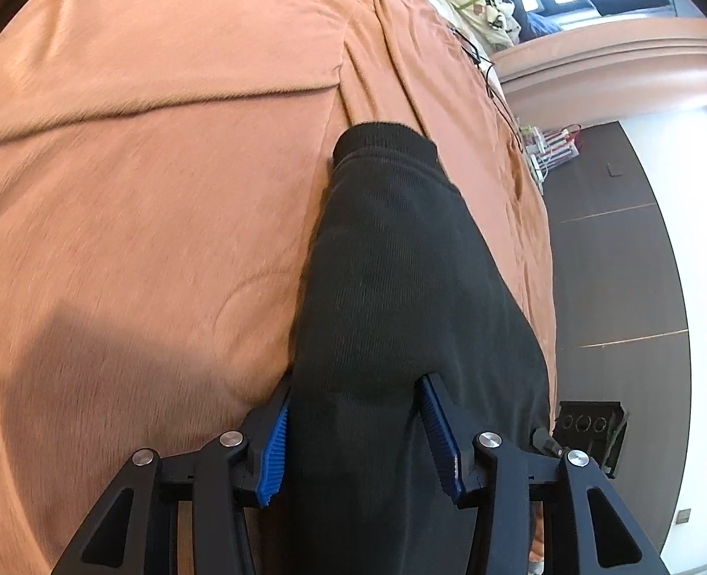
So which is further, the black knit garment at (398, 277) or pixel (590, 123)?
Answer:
pixel (590, 123)
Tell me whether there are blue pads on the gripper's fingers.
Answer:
Yes, the gripper's fingers have blue pads on them.
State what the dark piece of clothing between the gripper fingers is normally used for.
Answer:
Wearing on the body
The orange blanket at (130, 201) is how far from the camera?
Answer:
7.2 centimeters
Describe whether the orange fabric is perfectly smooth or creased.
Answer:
The orange fabric is creased, with visible folds.
